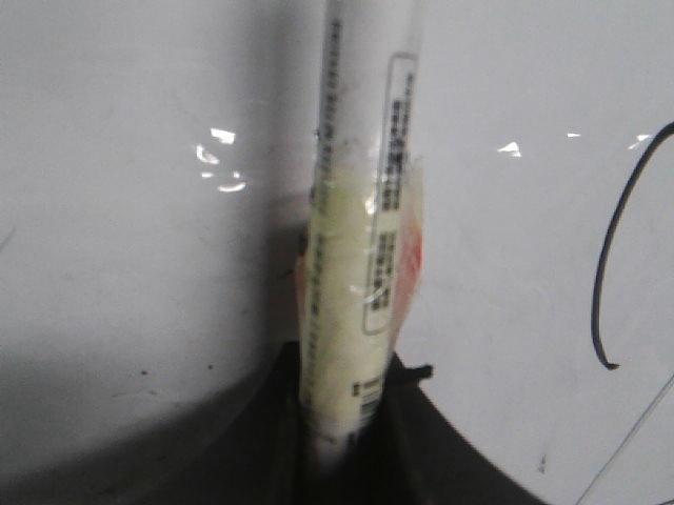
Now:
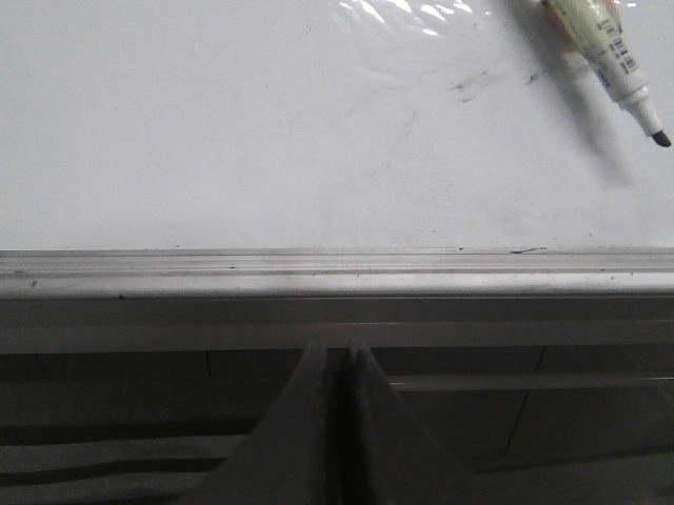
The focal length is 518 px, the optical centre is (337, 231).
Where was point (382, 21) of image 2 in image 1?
out of view
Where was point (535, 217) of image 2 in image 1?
out of view
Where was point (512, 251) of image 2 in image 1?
out of view
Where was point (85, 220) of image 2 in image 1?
out of view
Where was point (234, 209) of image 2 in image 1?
out of view
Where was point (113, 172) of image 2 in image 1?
out of view
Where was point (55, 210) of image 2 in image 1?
out of view
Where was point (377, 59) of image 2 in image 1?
out of view
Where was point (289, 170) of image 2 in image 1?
out of view
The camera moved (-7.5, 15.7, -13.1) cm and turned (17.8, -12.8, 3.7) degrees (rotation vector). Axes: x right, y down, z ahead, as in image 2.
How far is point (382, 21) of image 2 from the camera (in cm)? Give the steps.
In image 1: out of view, so can't triangulate
Depth ≈ 22.5 cm
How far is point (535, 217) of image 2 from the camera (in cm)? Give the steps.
In image 1: out of view, so can't triangulate
Depth ≈ 22.5 cm
